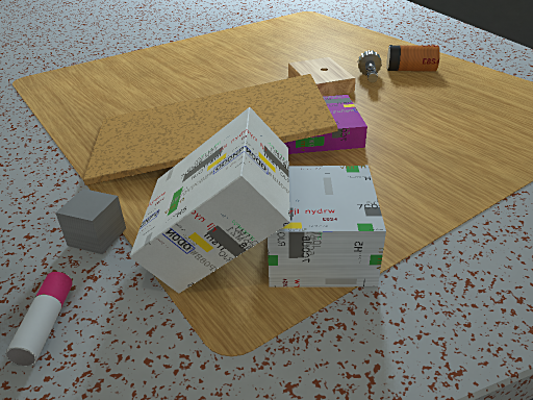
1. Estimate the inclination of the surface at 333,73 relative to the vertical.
Approximately 90 deg
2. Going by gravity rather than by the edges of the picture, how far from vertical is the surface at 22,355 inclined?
Approximately 0 deg
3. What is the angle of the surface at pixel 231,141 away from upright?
Approximately 51 deg
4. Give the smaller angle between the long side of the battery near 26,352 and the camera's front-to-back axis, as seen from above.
Approximately 2 deg
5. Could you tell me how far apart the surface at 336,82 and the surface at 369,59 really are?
Approximately 2 inches
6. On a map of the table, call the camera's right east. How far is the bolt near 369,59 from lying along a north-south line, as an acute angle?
Approximately 6 deg
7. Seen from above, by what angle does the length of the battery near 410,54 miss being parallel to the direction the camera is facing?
Approximately 82 deg
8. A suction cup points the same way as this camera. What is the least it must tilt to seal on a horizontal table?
Approximately 54 deg
